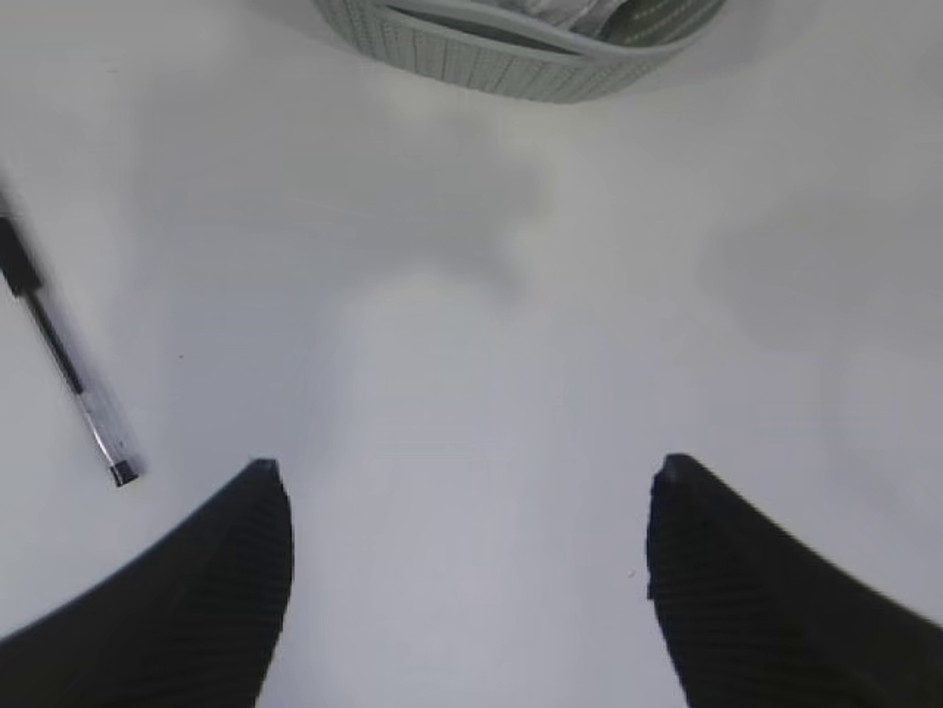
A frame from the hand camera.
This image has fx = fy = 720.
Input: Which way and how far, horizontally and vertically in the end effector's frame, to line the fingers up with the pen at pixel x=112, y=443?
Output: Go 13.8 centimetres left and 8.8 centimetres down.
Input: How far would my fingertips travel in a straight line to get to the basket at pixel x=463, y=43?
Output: About 16.1 centimetres from the basket at pixel x=463, y=43.
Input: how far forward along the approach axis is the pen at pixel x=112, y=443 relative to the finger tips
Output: About 14.8 centimetres, forward only.
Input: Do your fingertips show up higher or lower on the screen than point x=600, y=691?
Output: In the photo, the fingertips appear higher than point x=600, y=691.
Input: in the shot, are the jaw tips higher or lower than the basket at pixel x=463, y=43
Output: The jaw tips are lower in the shot.
